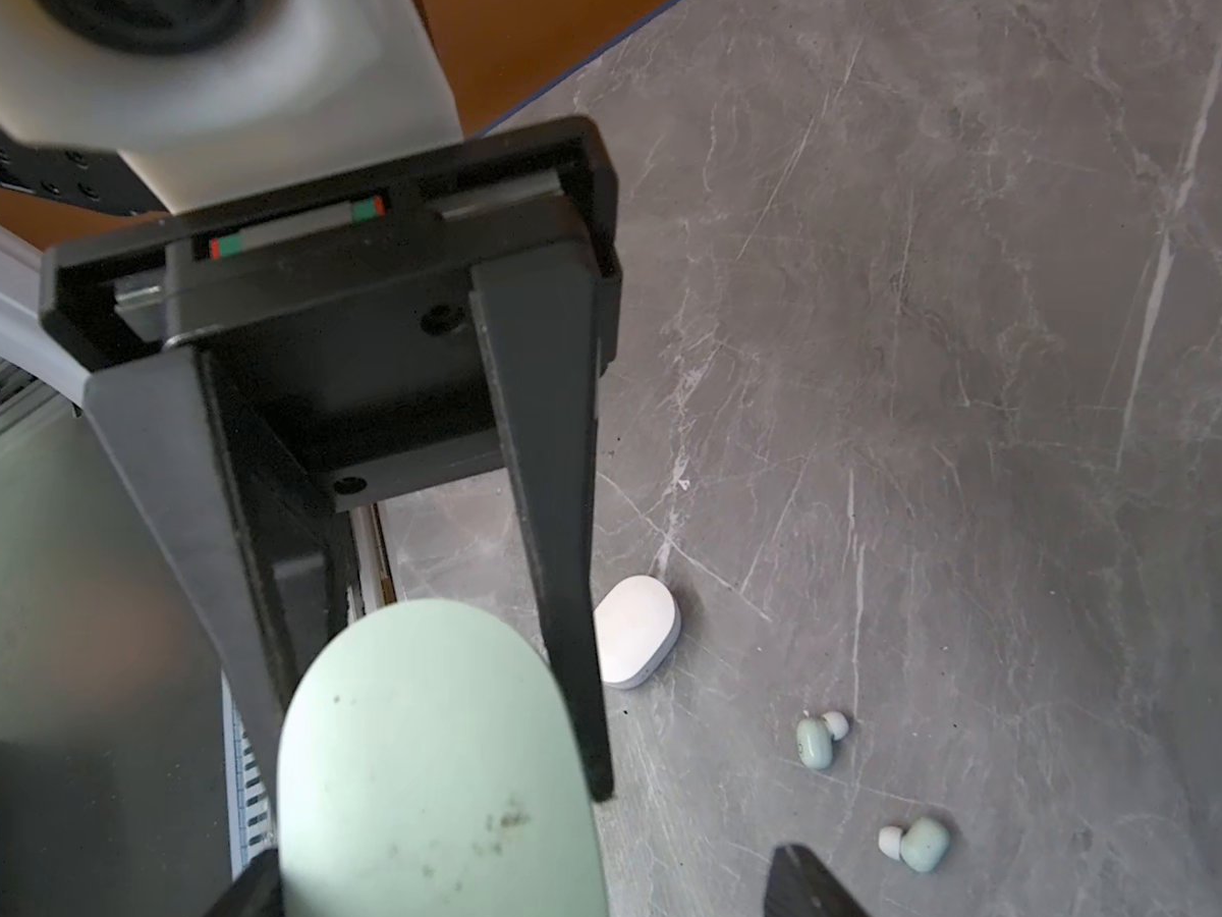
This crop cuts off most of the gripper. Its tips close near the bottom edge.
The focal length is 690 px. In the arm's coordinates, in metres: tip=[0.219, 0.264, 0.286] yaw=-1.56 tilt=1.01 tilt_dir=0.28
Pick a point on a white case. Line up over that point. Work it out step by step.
White case: pixel (634, 631)
Spot straight below the gripper: (526, 879)
Error right in the picture ≈ -0.043 m (measured parallel to the ground, though from here the point appears right of the landing spot)
Error up in the picture ≈ 0.106 m
Picture right, in the arm's axes = (cos(yaw), sin(yaw)) = (cos(-1.56), sin(-1.56)) = (0.011, -1.000)
Picture up, in the arm's axes = (-sin(yaw), cos(yaw)) = (1.000, 0.011)
Move = error right × picture right + error up × picture up = -0.043 × (0.011, -1.000) + 0.106 × (1.000, 0.011) = (0.106, 0.044) m
Goal = tip + move = (0.219, 0.264) + (0.106, 0.044) = (0.325, 0.308) m
Length of the move = √(0.106² + 0.044²) = 0.115 m
Already lined up (within 0.02 m)? 0.115 ≥ 0.02, so no
